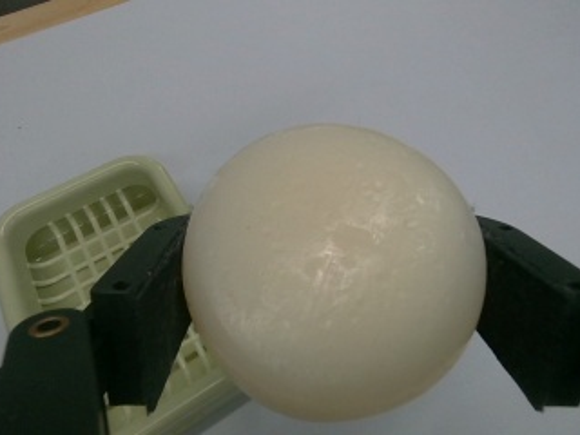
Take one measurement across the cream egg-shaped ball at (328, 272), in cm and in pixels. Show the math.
Physical size ≈ 5.9 cm
Edges: (183, 272), (484, 272)
Size in the image = 484 - 183 = 301 px
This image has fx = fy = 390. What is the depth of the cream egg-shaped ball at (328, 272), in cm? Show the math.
Distance from the camera = focal length * physical size / size in the image = 390 * 5.9 / 301 = 7.6 cm
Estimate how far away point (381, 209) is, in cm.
7.4
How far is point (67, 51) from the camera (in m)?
0.28
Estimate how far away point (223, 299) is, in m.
0.07
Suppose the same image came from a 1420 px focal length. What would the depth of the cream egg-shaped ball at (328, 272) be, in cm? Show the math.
Distance from the camera = focal length * physical size / size in the image = 1420 * 5.9 / 301 = 27.8 cm
